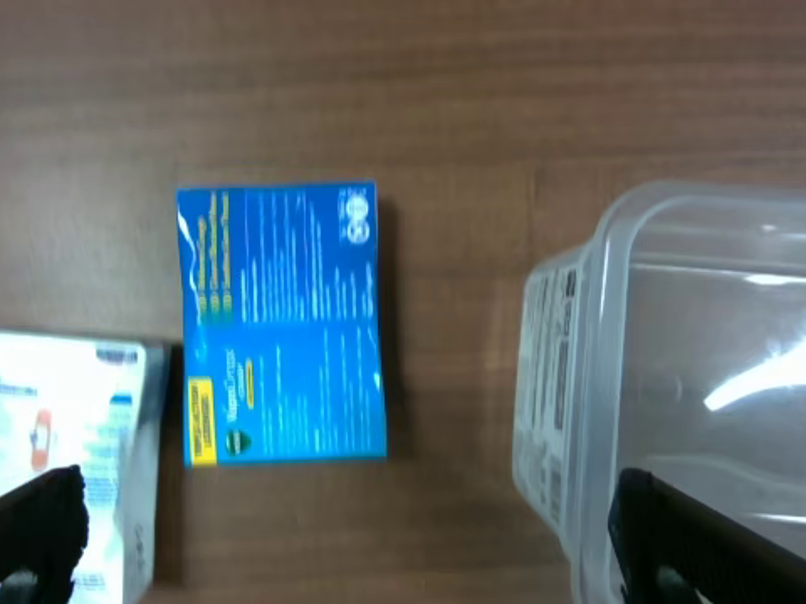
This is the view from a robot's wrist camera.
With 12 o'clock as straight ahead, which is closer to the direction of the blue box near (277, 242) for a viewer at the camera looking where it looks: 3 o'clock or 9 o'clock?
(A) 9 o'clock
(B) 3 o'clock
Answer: A
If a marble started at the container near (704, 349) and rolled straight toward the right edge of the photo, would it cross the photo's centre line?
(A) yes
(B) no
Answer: B
